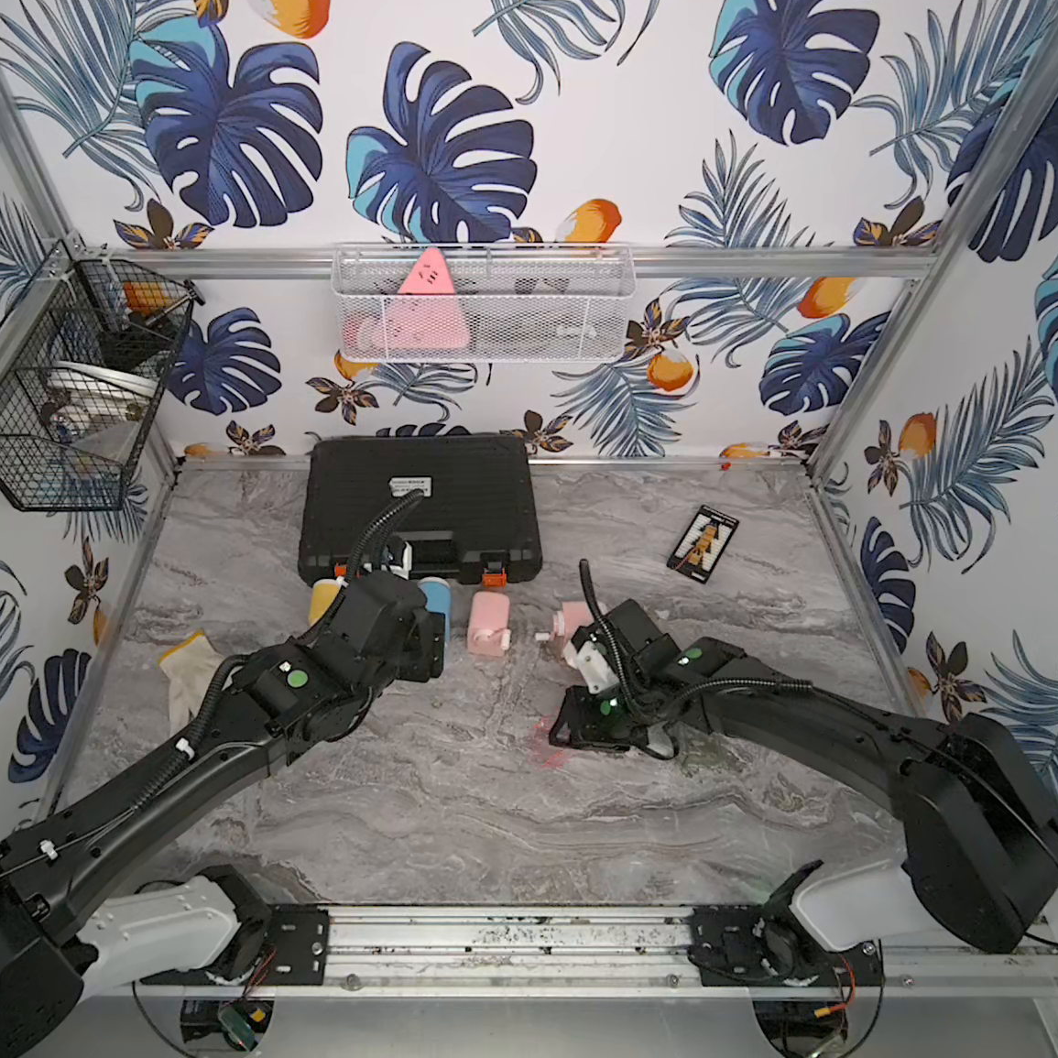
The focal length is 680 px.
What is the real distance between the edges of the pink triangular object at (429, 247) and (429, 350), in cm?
13.2
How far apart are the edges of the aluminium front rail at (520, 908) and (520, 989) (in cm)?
7.9
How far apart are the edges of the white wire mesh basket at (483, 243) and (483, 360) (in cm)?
16.4
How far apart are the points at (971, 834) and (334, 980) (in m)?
0.626
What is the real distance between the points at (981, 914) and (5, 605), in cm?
99.1
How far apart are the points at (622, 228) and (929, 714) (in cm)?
81.9
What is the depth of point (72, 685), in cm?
99.2
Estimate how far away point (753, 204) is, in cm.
90.5
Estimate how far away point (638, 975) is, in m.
0.752
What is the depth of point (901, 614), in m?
1.053
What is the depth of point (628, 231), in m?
0.936
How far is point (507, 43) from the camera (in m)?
0.763
